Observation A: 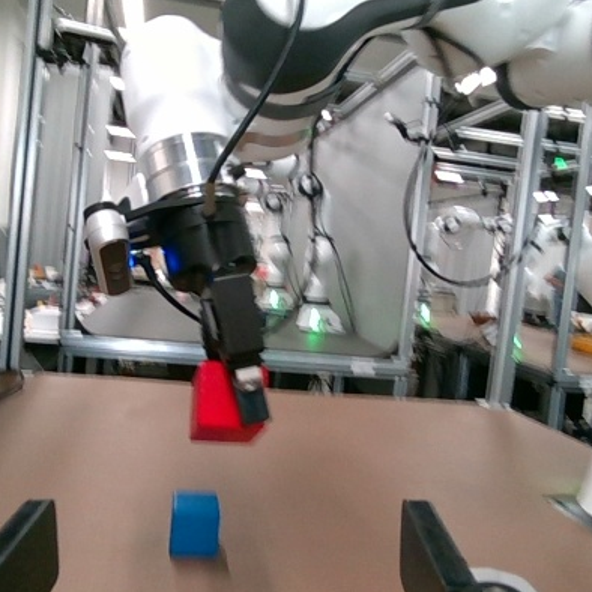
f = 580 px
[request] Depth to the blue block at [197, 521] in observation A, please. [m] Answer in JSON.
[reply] {"result_m": 0.604}
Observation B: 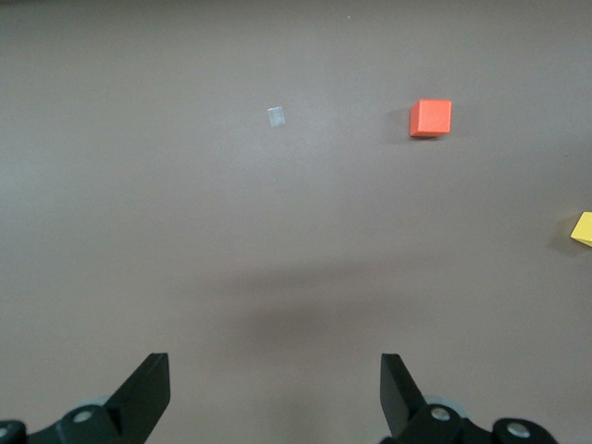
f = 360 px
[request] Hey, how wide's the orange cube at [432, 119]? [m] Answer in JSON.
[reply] {"result_m": 0.060}
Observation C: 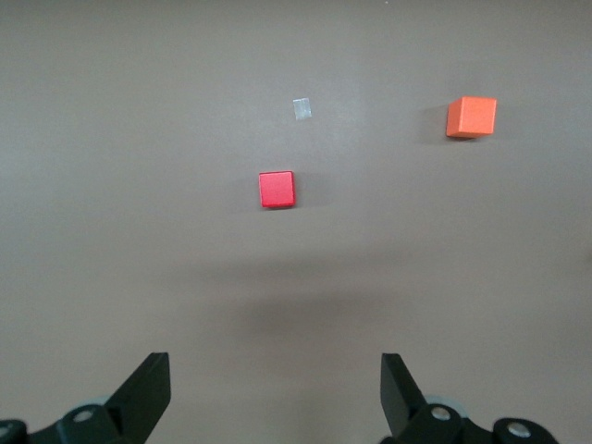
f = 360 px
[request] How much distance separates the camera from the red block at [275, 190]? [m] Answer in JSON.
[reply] {"result_m": 0.512}
